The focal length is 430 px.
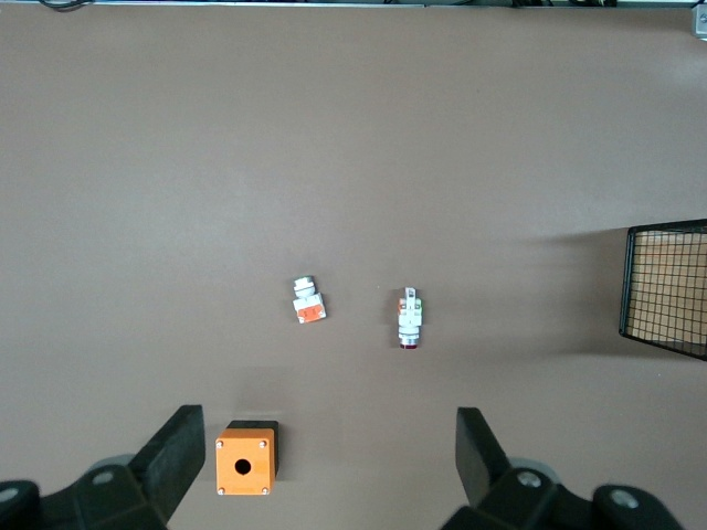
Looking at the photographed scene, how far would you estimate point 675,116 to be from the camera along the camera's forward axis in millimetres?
605

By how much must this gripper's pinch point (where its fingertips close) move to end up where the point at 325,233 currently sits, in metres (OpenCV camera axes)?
(-0.035, -0.114, 0.451)

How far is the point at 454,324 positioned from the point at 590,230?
237 mm

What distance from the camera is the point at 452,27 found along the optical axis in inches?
23.70

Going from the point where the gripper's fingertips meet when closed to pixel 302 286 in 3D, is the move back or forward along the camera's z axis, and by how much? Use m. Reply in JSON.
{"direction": "forward", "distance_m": 0.432}

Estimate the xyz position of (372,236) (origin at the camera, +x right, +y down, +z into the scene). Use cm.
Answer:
(2.3, -4.7, 61.5)

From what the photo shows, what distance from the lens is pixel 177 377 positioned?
2.049 feet

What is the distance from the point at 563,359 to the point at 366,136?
430 millimetres

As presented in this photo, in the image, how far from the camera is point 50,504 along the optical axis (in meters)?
0.102

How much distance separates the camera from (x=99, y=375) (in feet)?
2.049

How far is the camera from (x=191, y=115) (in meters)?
0.609

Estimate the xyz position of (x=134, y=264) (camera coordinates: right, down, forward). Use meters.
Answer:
(-0.323, -0.008, 0.618)

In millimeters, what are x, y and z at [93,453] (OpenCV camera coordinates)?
(-391, 272, 629)

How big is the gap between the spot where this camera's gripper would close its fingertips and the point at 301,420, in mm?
493

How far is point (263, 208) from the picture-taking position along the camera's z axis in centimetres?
61.4

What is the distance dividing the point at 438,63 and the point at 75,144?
0.533m

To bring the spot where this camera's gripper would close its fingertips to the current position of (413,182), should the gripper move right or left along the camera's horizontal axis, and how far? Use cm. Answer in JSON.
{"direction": "right", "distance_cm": 9.1}

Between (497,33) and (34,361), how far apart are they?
0.821m

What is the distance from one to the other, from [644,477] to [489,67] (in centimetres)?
63.6

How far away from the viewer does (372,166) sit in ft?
2.003

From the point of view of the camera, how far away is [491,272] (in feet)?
2.019

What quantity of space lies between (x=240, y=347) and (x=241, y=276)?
10.3 cm
